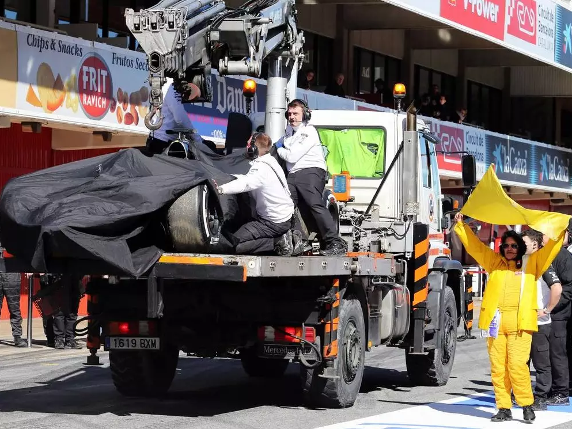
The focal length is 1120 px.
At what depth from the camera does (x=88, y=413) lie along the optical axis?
974cm

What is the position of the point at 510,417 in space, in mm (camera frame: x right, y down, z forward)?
(2007, 1816, 10030)

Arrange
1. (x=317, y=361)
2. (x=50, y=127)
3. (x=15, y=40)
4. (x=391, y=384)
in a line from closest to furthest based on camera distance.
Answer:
(x=317, y=361) < (x=391, y=384) < (x=15, y=40) < (x=50, y=127)

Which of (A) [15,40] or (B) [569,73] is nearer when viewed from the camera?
(A) [15,40]

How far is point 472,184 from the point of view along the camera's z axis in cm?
1239

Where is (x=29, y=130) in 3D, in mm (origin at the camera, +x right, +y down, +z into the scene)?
(-4361, -1428, 19019)

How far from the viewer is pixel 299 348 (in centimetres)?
956

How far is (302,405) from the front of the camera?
10.5 m

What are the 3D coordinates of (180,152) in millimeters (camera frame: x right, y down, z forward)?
(-946, -555, 9993)

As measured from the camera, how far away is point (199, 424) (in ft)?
30.2

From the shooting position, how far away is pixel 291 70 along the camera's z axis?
1222cm

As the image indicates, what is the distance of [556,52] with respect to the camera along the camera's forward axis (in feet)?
113

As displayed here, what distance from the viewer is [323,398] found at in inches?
394

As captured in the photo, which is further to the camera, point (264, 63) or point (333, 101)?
point (333, 101)

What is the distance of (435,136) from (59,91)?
6.58 metres

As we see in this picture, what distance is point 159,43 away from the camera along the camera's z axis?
9915 millimetres

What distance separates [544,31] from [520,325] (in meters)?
24.8

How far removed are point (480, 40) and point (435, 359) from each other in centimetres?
2272

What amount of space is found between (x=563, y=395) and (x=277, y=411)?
10.0 ft

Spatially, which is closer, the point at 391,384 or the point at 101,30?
the point at 391,384

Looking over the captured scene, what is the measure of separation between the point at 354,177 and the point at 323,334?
314cm

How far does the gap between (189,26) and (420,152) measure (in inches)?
138

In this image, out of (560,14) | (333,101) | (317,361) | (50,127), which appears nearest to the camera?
(317,361)
